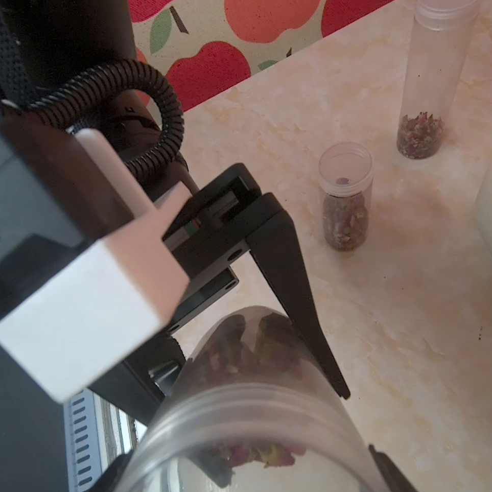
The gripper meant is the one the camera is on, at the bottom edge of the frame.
(1) In gripper terms, how much left/right and up/down until the tool tip points at the tall jar at (447, 7)? Report lengths in inches. Tell me briefly.
Solution: You'd go 6.9 inches right and 6.0 inches up.
(2) In the approach direction, what's the distance between the fingertips and the tall jar at (447, 7)? Report lengths in inches. Tell me briefly.
Solution: Estimated 12.2 inches.
